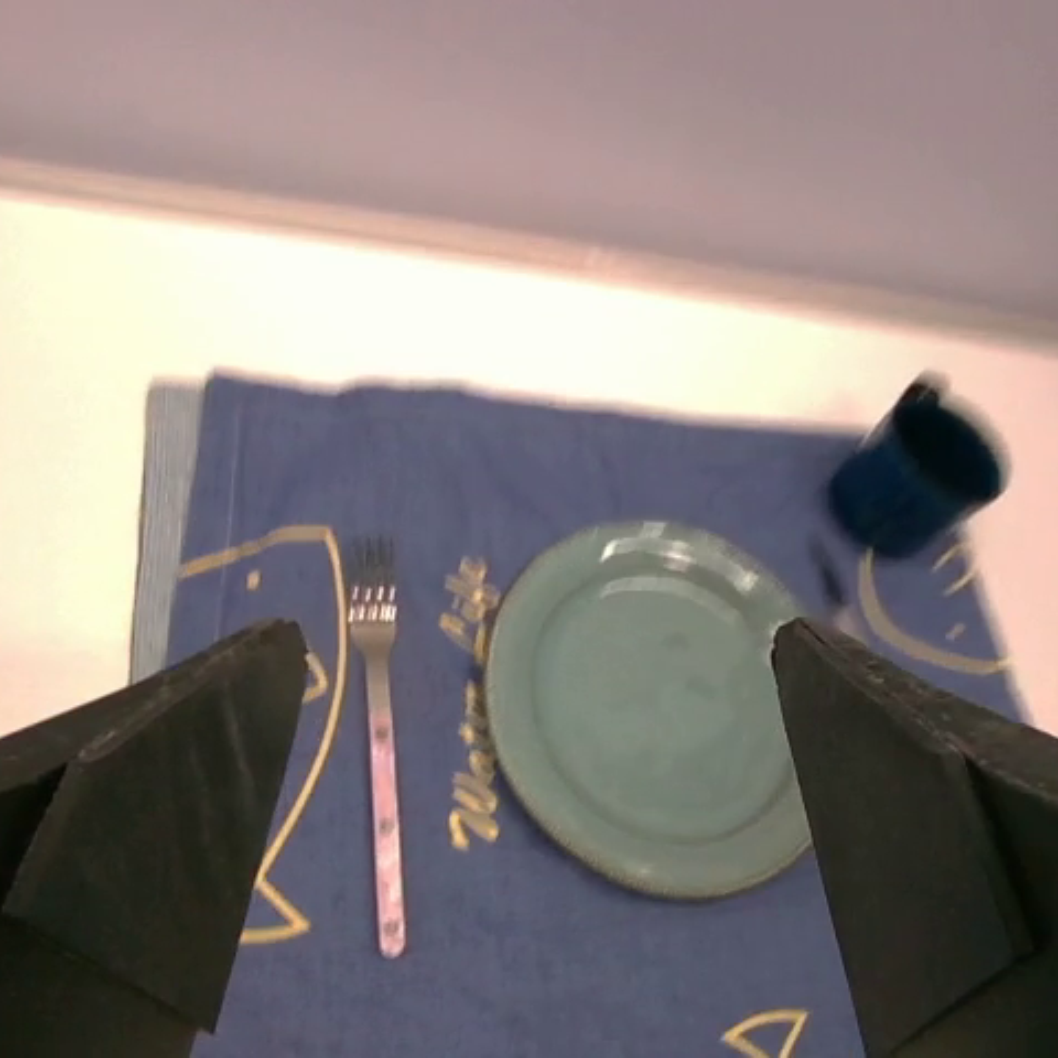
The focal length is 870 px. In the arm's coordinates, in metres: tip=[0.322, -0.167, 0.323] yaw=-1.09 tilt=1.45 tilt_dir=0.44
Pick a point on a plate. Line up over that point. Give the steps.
Plate: pixel (627, 682)
Going straight down, the gripper lands at: (367, 911)
Offset right in the image ≈ 0.132 m
Offset up in the image ≈ 0.127 m
Image right, in the arm's axes = (cos(yaw), sin(yaw)) = (cos(-1.09), sin(-1.09)) = (0.462, -0.887)
Image up, in the arm's axes = (-sin(yaw), cos(yaw)) = (0.887, 0.462)
Move = offset right × image right + offset up × image up = 0.132 × (0.462, -0.887) + 0.127 × (0.887, 0.462) = (0.174, -0.058) m
Goal = tip + move = (0.322, -0.167) + (0.174, -0.058) = (0.496, -0.225) m
Length of the move = √(0.174² + (-0.058)²) = 0.183 m
Lined up already (within 0.02 m)? 0.183 ≥ 0.02, so no
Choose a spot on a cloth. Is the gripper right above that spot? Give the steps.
Cloth: pixel (534, 959)
Going straight down, the gripper lands at: (367, 911)
Offset right in the image ≈ 0.082 m
Offset up in the image ≈ -0.019 m
Image right, in the arm's axes = (cos(yaw), sin(yaw)) = (cos(-1.09), sin(-1.09)) = (0.462, -0.887)
Image up, in the arm's axes = (-sin(yaw), cos(yaw)) = (0.887, 0.462)
Move = offset right × image right + offset up × image up = 0.082 × (0.462, -0.887) + (-0.019) × (0.887, 0.462) = (0.021, -0.082) m
Goal = tip + move = (0.322, -0.167) + (0.021, -0.082) = (0.343, -0.249) m
Length of the move = √(0.021² + (-0.082)²) = 0.085 m
Lined up (within 0.02 m)? 0.085 ≥ 0.02, so no
